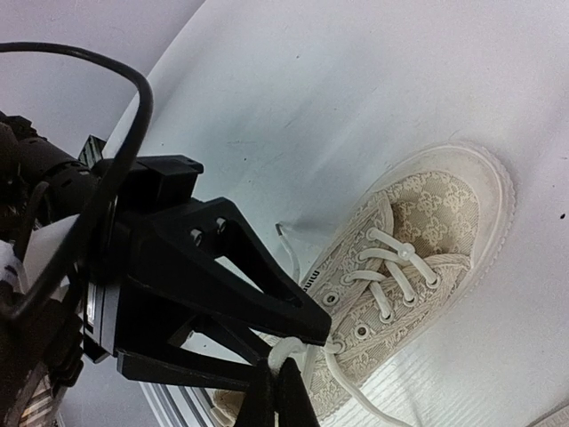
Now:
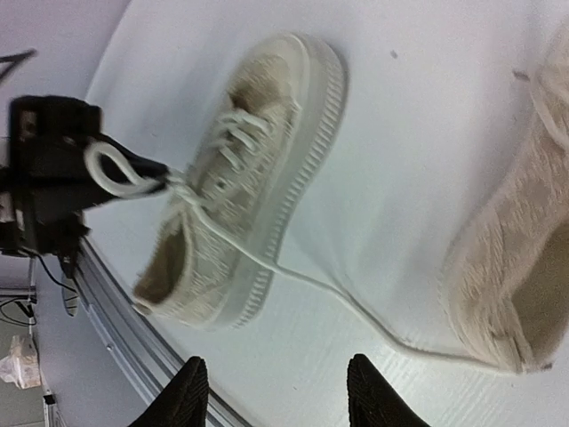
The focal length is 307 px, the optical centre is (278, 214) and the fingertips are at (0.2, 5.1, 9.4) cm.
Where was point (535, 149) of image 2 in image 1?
out of view
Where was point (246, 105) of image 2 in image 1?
[400, 214]
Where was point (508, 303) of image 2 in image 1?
out of view
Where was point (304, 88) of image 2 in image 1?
[486, 247]
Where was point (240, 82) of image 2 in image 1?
[408, 190]
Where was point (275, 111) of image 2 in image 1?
[447, 264]
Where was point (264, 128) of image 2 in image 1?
[429, 281]
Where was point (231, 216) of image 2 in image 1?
[360, 367]
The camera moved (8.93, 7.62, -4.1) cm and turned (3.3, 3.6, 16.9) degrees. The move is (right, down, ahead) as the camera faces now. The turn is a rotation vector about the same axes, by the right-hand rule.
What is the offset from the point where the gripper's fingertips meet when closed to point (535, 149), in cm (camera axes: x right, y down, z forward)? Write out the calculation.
In image 1: out of view, so can't triangulate
Estimated depth: about 10.3 cm
Right of the camera: about 11.7 cm
Down from the camera: about -3.0 cm
Offset = (right, down, depth) - fingertips = (11.7, -3.0, 10.3) - (0.2, 5.1, 9.4) = (11.5, -8.1, 0.9) cm
Would closing now pinch that exact spot? no
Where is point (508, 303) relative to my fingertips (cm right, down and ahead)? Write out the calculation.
In image 1: out of view, so can't triangulate
Estimated depth: about 8.6 cm
Right of the camera: about 8.3 cm
Down from the camera: about 3.2 cm
Offset = (right, down, depth) - fingertips = (8.3, 3.2, 8.6) - (0.2, 5.1, 9.4) = (8.1, -1.9, -0.8) cm
Would closing now pinch that exact spot? no
